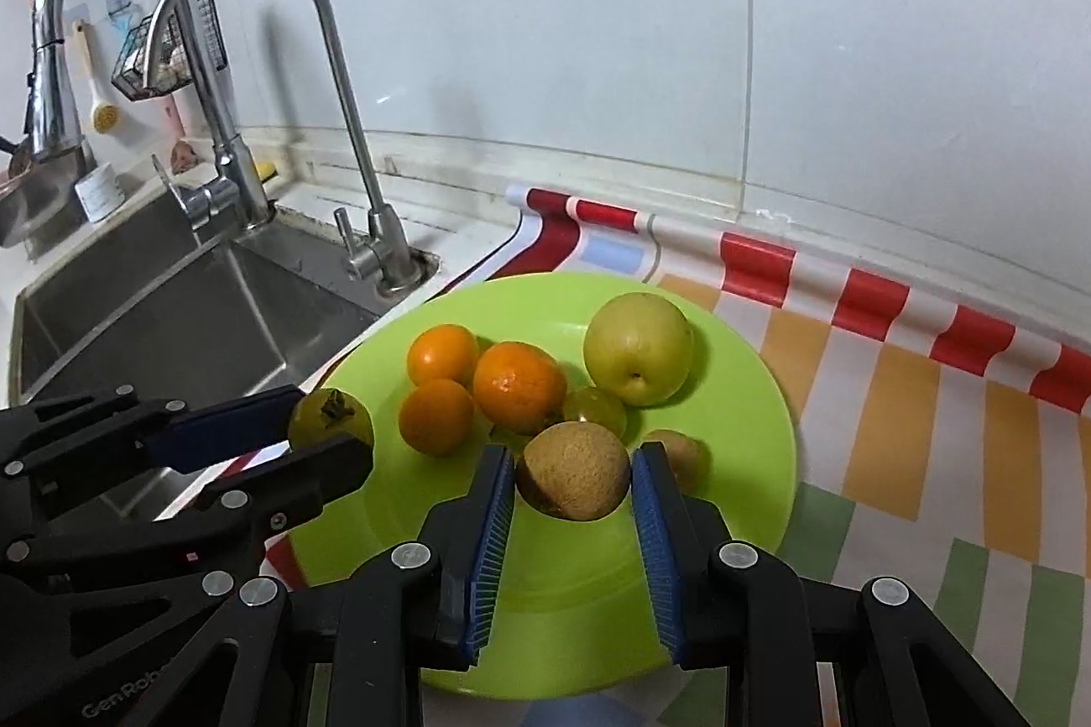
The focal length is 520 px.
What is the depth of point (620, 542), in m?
0.183
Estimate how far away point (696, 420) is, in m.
0.219
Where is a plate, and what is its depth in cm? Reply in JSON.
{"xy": [757, 405], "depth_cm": 21.2}
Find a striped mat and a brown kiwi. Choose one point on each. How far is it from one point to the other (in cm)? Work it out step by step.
Striped mat: pixel (984, 412), depth ≈ 20.5 cm
Brown kiwi: pixel (575, 470), depth ≈ 11.7 cm
Offset across the image ≈ 21.6 cm
Depth offset = 20.5 − 11.7 = 8.8 cm
Total distance = √(offset across the image² + depth offset²) = √(21.6² + 8.8²) = 23.3 cm
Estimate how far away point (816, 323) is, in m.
0.271
